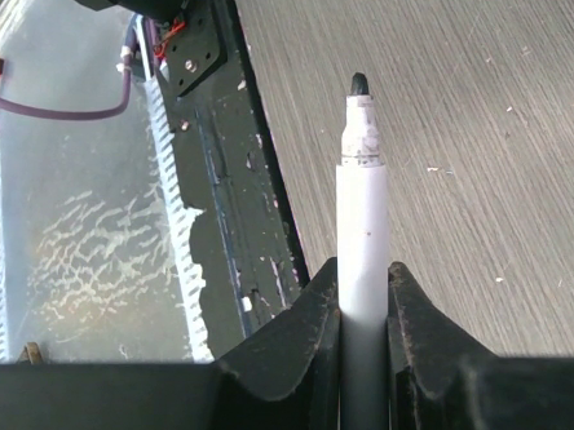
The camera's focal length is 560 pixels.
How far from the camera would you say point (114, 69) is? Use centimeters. approx. 63.1 centimeters
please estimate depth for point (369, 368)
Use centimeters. approx. 10.2 centimeters
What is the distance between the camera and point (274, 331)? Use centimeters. approx. 9.7 centimeters
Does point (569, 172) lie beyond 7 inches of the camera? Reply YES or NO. YES
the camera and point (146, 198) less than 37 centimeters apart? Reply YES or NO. NO
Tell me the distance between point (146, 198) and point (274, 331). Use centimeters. approx. 46.7 centimeters
